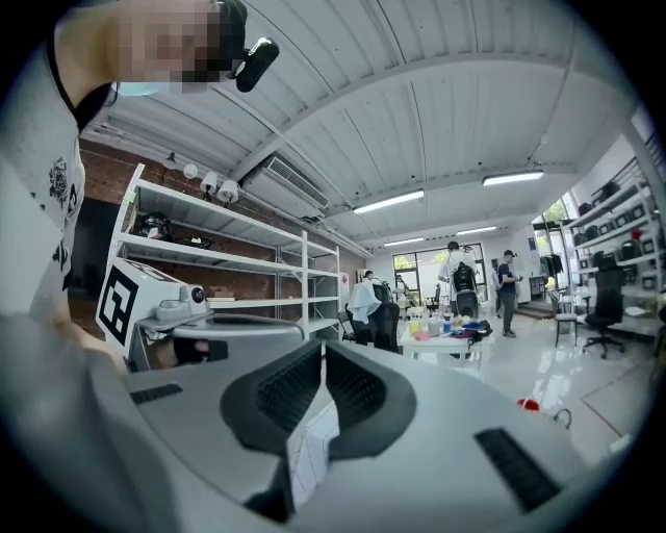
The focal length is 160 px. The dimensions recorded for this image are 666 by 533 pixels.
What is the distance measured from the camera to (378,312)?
4.174ft

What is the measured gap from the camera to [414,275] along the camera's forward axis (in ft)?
17.08

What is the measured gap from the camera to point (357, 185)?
251.5cm

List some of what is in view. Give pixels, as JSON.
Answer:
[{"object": "shelf rack", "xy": [240, 267]}]

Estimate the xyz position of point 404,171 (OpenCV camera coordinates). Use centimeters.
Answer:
(127.2, -148.3, 207.8)

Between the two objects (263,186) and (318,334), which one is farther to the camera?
(318,334)

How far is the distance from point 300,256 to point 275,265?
4.193 feet

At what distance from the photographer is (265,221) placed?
2464 millimetres

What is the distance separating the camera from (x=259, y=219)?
93.28 inches

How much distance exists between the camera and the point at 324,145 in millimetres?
1694

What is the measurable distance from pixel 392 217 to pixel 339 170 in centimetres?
206.6

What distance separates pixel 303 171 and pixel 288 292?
6.486 feet

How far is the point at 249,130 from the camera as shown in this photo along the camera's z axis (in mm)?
1371

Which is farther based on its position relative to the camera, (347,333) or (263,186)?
(347,333)

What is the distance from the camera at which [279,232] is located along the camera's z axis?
183.7 cm

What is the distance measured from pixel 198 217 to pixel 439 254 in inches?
253.39

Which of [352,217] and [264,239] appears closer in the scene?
[264,239]

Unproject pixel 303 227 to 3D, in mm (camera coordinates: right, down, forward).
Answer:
(-417, -814, 3250)
